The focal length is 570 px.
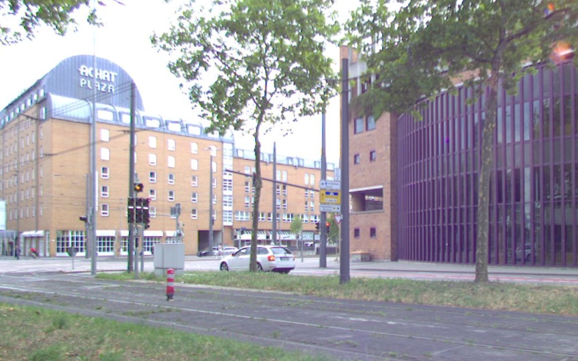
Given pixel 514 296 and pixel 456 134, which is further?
pixel 456 134

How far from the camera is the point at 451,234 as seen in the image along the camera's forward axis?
37099 mm

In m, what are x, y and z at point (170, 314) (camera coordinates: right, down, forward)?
(-2.51, 2.83, 12.59)

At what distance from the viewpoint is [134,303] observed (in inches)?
610

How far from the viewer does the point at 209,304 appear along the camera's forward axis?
14.6m

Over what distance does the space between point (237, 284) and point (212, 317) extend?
27.7 feet

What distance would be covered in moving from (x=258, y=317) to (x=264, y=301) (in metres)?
3.09

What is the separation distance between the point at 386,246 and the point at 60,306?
1389 inches

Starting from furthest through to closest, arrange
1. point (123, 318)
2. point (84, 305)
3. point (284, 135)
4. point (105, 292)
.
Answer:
1. point (284, 135)
2. point (105, 292)
3. point (84, 305)
4. point (123, 318)

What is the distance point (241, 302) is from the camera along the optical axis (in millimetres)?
14994

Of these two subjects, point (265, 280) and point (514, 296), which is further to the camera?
point (265, 280)

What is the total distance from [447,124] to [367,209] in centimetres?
2045

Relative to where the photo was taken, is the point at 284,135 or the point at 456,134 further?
the point at 456,134

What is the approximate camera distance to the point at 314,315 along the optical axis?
11752mm

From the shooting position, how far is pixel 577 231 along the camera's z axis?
2992 cm

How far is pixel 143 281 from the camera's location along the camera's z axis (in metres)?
26.0

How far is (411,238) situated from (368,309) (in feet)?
102

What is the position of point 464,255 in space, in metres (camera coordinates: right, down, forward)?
(11.36, 4.68, 35.59)

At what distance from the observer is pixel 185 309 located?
13.6 meters

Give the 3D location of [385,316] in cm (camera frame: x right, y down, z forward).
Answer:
(194, 265, 1121)

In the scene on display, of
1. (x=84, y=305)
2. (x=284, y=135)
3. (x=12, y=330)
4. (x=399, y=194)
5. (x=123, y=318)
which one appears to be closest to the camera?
(x=12, y=330)

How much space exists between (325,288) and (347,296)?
183 centimetres

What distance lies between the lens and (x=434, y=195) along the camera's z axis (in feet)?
127
